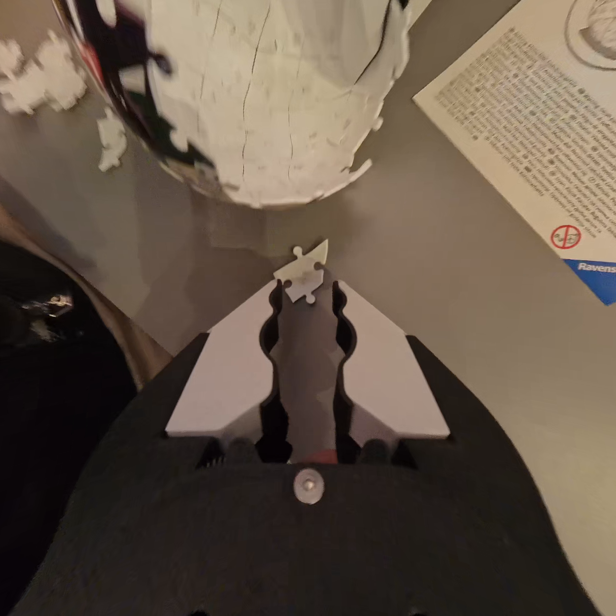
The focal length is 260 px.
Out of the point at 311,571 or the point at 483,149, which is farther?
the point at 483,149

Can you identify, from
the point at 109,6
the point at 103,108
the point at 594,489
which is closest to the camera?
the point at 109,6

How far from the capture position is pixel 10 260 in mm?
183

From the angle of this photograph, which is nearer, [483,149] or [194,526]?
[194,526]

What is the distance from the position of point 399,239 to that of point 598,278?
0.10 metres

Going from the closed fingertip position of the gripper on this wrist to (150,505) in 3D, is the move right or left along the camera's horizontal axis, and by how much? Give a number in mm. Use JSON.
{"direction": "left", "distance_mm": 29}

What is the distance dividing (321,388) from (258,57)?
173mm

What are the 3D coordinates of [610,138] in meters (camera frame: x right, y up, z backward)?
(0.146, 0.082, -0.125)

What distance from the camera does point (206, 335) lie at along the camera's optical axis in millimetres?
93

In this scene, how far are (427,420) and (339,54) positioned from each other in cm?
16.5

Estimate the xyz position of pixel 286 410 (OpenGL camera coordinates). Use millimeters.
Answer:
(-14, -66, -167)

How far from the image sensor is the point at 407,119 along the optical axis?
15.1cm

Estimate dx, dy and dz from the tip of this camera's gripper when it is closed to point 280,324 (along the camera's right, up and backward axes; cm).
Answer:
(-1.8, -2.5, -1.7)

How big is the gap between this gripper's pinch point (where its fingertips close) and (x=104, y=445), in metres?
0.11

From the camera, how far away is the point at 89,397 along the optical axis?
0.18 meters

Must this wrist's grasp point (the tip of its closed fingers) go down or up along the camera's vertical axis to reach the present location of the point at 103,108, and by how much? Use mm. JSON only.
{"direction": "up", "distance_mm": 147}

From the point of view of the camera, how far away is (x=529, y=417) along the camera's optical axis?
0.438 feet

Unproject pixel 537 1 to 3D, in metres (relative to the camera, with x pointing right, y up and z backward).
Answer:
(0.118, 0.159, -0.133)

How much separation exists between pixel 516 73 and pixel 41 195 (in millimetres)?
355

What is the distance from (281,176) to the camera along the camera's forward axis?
11.3cm

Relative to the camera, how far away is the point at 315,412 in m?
0.16

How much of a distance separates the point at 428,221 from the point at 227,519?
0.16 m

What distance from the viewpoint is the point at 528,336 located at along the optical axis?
0.13 meters

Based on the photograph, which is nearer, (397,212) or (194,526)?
(194,526)

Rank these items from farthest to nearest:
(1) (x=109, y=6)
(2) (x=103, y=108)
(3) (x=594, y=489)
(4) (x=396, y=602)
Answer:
1. (2) (x=103, y=108)
2. (3) (x=594, y=489)
3. (1) (x=109, y=6)
4. (4) (x=396, y=602)

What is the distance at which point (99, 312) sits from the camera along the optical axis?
0.21 meters

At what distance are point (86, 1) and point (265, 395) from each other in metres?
0.10
